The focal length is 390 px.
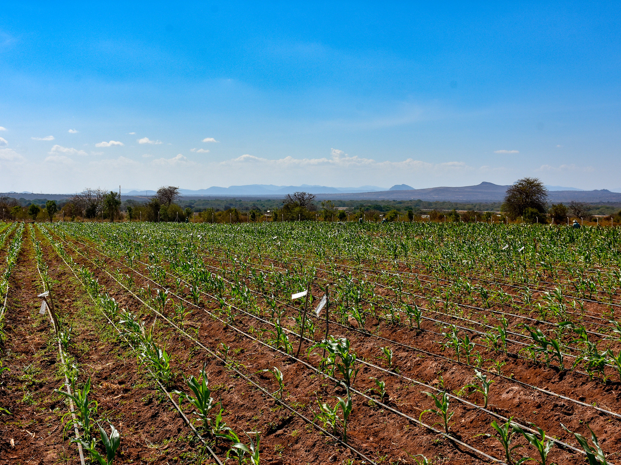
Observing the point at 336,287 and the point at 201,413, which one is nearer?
the point at 201,413

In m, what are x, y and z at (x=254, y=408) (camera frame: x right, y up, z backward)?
(-0.64, -2.01, -4.44)

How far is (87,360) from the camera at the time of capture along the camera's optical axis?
6111 millimetres

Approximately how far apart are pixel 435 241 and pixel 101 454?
1508cm

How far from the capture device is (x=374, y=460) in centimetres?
353

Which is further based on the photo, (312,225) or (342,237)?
(312,225)

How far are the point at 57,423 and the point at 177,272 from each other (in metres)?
6.69

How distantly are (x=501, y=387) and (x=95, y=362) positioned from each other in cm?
579

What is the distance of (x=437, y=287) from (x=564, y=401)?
4.89 metres

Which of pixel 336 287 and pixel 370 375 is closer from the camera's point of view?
pixel 370 375

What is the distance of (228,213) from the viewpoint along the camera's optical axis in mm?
48625

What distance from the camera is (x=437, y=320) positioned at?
22.9ft

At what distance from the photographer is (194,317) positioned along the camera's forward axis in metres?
7.79

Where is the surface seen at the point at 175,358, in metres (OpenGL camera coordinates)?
(-2.09, -1.95, -5.99)

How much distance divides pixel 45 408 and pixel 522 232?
1971 cm

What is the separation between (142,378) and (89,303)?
518 centimetres

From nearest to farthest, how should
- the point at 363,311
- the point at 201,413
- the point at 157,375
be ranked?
1. the point at 201,413
2. the point at 157,375
3. the point at 363,311

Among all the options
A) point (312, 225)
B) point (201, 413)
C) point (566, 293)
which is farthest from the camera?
point (312, 225)

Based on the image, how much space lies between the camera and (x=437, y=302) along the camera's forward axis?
26.9 feet

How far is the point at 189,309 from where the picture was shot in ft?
27.3

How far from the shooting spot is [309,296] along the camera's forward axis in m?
9.02

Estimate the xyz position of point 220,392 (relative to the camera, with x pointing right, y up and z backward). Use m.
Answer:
(-1.12, -2.00, -4.86)

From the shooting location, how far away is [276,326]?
5.73 m
